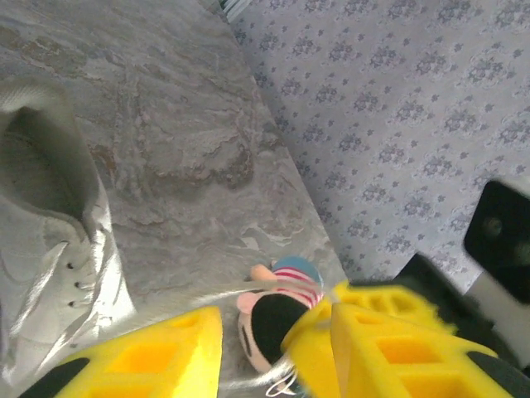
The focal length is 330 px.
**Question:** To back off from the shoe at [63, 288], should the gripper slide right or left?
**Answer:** right

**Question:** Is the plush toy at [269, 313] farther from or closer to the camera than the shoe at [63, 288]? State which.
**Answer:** farther

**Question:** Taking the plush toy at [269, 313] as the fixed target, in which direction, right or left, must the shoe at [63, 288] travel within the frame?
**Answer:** right

